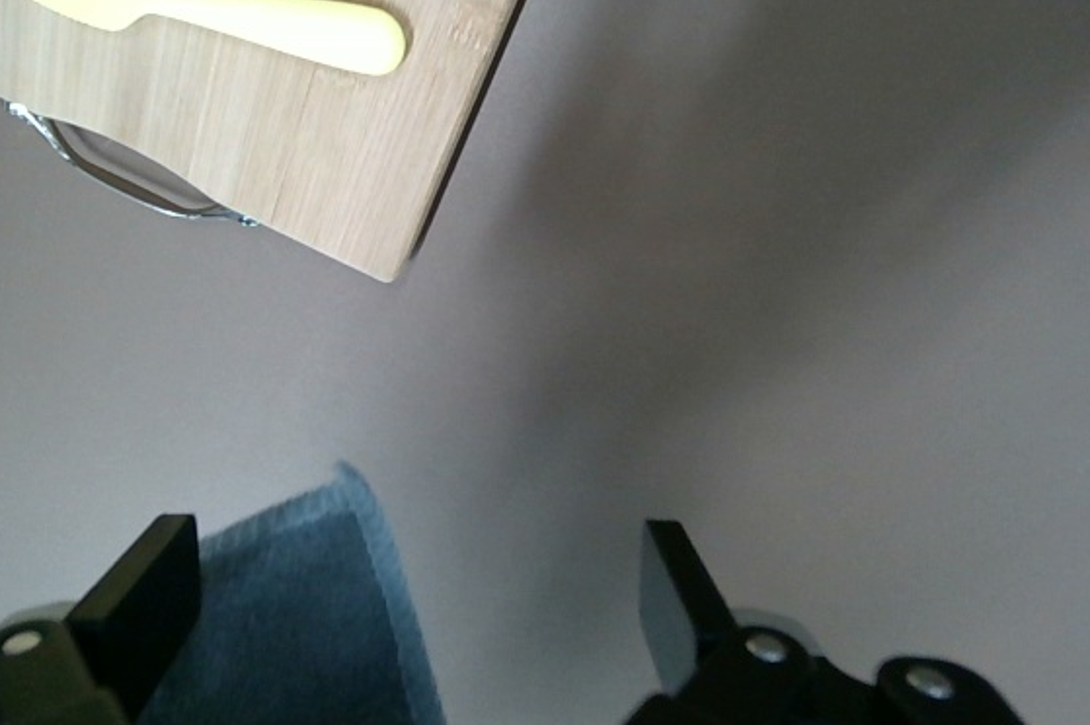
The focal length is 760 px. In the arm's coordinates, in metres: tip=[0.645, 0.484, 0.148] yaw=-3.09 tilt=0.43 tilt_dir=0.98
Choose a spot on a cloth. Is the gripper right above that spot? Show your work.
Cloth: at (305, 636)
Going straight down, the gripper lands at: (427, 535)
Gap right in the image ≈ -0.017 m
Gap up in the image ≈ -0.005 m
Image right, in the arm's axes = (cos(yaw), sin(yaw)) = (cos(-3.09), sin(-3.09)) = (-0.999, -0.052)
Image up, in the arm's axes = (-sin(yaw), cos(yaw)) = (0.052, -0.999)
Move = gap right * image right + gap up * image up = -0.017 * (-0.999, -0.052) + (-0.005) * (0.052, -0.999) = (0.017, 0.006) m
Goal = tip + move = (0.645, 0.484) + (0.017, 0.006) = (0.662, 0.490) m
Length of the move = sqrt(0.017^2 + 0.006^2) = 0.018 m
Lined up (within 0.02 m)? 0.018 < 0.02, so yes
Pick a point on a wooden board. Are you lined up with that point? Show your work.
Wooden board: at (326, 154)
Going straight down, the gripper lands at: (427, 535)
Gap right in the image ≈ -0.078 m
Gap up in the image ≈ 0.040 m
Image right, in the arm's axes = (cos(yaw), sin(yaw)) = (cos(-3.09), sin(-3.09)) = (-0.999, -0.052)
Image up, in the arm's axes = (-sin(yaw), cos(yaw)) = (0.052, -0.999)
Move = gap right * image right + gap up * image up = -0.078 * (-0.999, -0.052) + 0.040 * (0.052, -0.999) = (0.080, -0.036) m
Goal = tip + move = (0.645, 0.484) + (0.080, -0.036) = (0.725, 0.448) m
Length of the move = sqrt(0.080^2 + (-0.036)^2) = 0.088 m
Lined up (within 0.02 m)? 0.088 >= 0.02, so no
